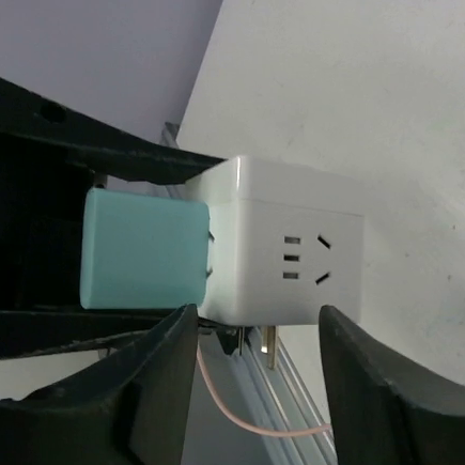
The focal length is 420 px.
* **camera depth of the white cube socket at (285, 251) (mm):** 146
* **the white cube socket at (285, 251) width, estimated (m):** 0.057
